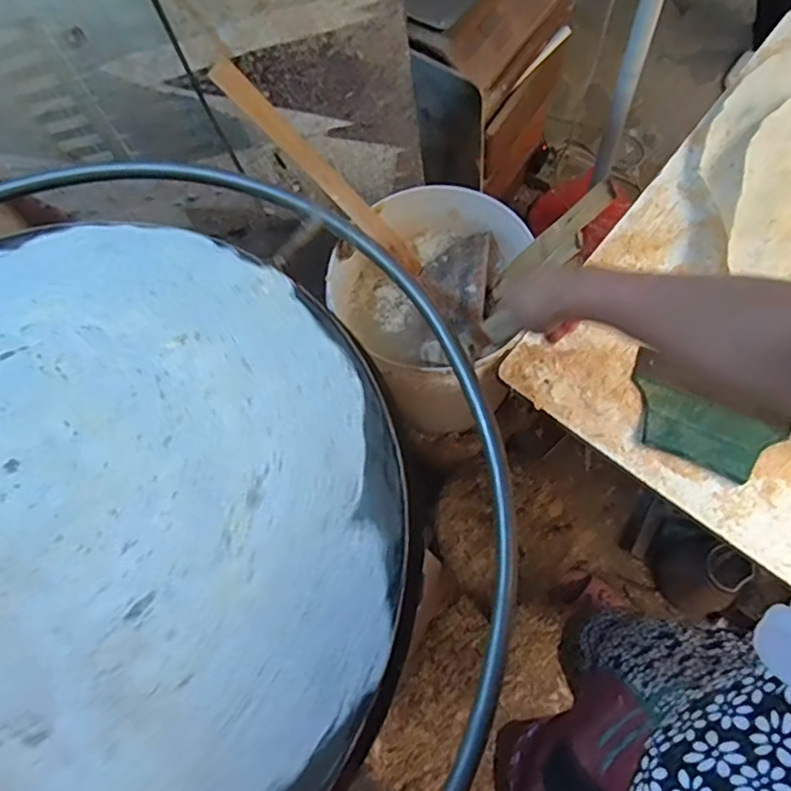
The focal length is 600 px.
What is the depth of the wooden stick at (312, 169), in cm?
78.0
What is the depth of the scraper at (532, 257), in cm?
79.6
